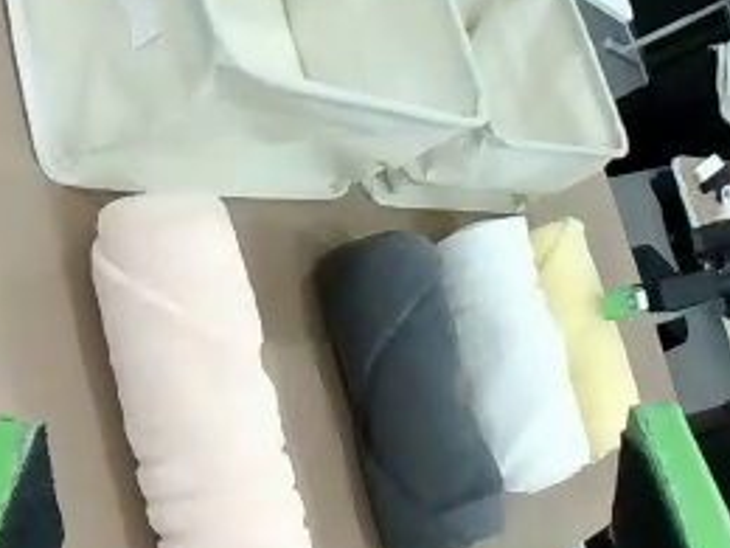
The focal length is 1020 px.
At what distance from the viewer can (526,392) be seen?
2.464ft

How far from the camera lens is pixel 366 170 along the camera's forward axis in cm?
71.8

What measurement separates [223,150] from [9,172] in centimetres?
12.3

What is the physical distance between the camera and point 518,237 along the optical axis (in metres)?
0.79

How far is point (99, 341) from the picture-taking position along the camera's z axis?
517mm

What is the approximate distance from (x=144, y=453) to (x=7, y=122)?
0.608 feet

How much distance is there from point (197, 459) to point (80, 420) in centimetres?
6.3

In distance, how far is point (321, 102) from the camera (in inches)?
20.59

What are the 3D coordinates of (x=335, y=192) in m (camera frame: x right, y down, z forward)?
(-0.021, -0.058, 0.724)

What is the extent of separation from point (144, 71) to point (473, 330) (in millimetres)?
370

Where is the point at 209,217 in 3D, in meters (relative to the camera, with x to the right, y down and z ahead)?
(-0.079, -0.028, 0.514)

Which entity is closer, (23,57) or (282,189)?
(23,57)

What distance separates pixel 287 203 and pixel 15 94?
0.727 ft

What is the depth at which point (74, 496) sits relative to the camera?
18.56 inches

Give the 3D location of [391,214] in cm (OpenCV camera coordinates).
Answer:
(2.1, -4.5, 79.0)

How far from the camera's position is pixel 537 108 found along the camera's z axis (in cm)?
97.7

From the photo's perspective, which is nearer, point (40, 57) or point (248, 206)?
point (40, 57)

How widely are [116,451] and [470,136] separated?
0.35m

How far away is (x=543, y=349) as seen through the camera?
76.5 cm

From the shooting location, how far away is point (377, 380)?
0.64m
